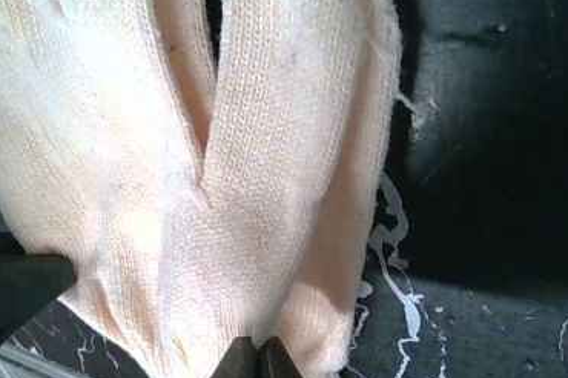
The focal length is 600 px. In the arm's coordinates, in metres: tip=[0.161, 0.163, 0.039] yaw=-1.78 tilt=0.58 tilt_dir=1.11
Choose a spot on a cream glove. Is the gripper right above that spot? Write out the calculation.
Cream glove: pixel (48, 9)
Where the gripper would land: (283, 321)
Error right in the picture: about -0.065 m
Error up in the picture: about 0.066 m
Picture right, in the arm's axes = (cos(yaw), sin(yaw)) = (cos(-1.78), sin(-1.78)) = (-0.208, -0.978)
Picture up, in the arm's axes = (-sin(yaw), cos(yaw)) = (0.978, -0.208)
Move = error right * picture right + error up * picture up = -0.065 * (-0.208, -0.978) + 0.066 * (0.978, -0.208) = (0.078, 0.050) m
New position = tip + move = (0.161, 0.163) + (0.078, 0.050) = (0.239, 0.213) m
Distance to move = sqrt(0.078^2 + 0.050^2) = 0.093 m
Lined up (within 0.02 m)? 0.093 >= 0.02, so no
